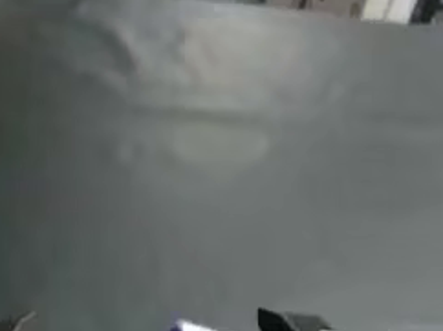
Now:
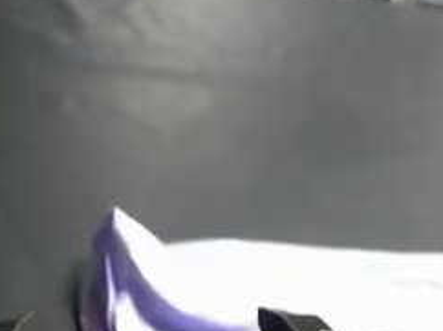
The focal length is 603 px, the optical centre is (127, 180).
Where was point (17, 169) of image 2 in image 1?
[74, 221]
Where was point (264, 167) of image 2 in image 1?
[324, 215]
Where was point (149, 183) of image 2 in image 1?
[206, 235]
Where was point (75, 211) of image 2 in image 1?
[132, 265]
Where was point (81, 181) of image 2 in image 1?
[137, 234]
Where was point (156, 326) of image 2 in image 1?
out of view
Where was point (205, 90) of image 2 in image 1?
[262, 132]
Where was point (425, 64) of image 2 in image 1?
out of view
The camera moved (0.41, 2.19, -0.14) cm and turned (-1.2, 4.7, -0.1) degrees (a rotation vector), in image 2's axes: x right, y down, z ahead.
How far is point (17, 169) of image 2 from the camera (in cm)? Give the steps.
Match in image 1: (74, 221)
Lens distortion: small
Corrected for the turn = (74, 221) rotated by (1.2, -4.7, 0.1) degrees = (24, 209)
Shift in y = 209 - 169 = 40 px
Pixels from centre = 209 - 180 = 29 px
Depth = (focal length * move down - pixels from centre * move ahead) / shift = (603 * 2.19 - 29 * (-0.14)) / 40 = (1320.57 - (-4.06)) / 40 = 1324.63 / 40 = 33.1 cm
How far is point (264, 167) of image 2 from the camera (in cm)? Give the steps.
Match in image 1: (324, 215)
Lens distortion: small
Corrected for the turn = (324, 215) rotated by (1.2, -4.7, 0.1) degrees = (270, 202)
Shift in y = 202 - 167 = 35 px
Pixels from centre = 202 - 180 = 22 px
Depth = (focal length * move down - pixels from centre * move ahead) / shift = (603 * 2.19 - 22 * (-0.14)) / 35 = (1320.57 - (-3.08)) / 35 = 1323.65 / 35 = 37.8 cm
